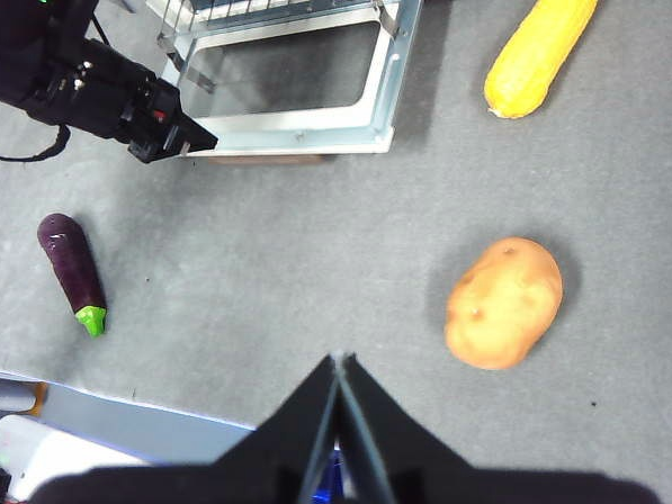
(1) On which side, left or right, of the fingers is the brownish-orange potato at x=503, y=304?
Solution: right
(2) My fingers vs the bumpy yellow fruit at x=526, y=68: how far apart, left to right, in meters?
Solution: 0.134 meters right
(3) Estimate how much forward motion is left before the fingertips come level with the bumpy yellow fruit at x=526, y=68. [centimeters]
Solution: 28.4 centimeters
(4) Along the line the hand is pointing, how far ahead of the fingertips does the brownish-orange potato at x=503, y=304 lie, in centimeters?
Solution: 17.7 centimeters
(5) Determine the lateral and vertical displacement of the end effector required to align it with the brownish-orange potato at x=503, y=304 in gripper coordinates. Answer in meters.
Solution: 0.102 meters right, 0.065 meters down
